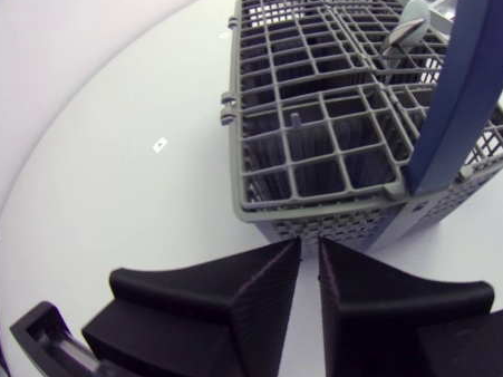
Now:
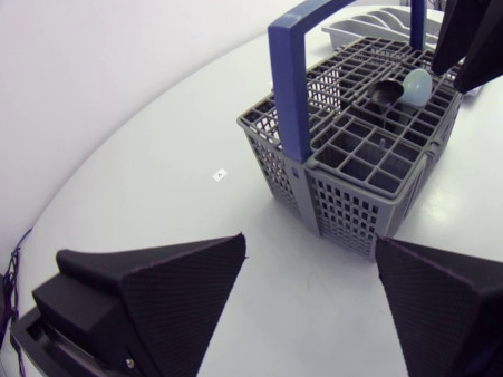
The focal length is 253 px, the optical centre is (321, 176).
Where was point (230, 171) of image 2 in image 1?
[171, 139]
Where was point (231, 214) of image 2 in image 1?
[171, 191]
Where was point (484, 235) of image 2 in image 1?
[469, 205]
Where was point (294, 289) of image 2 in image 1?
hidden
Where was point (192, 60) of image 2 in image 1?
[138, 23]
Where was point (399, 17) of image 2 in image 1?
out of view
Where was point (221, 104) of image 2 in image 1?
[164, 65]
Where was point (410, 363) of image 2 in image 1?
on the gripper
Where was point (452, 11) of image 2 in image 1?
out of view
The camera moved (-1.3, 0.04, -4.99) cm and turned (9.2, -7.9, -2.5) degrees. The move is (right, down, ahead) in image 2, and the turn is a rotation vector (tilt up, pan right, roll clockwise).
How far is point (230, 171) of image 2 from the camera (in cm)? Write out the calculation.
In image 1: (171, 139)
Lens distortion: too large to triangulate
Estimated depth: about 32.9 cm
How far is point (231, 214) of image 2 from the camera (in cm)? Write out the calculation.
In image 1: (171, 191)
Lens distortion: too large to triangulate
Estimated depth: about 28.6 cm
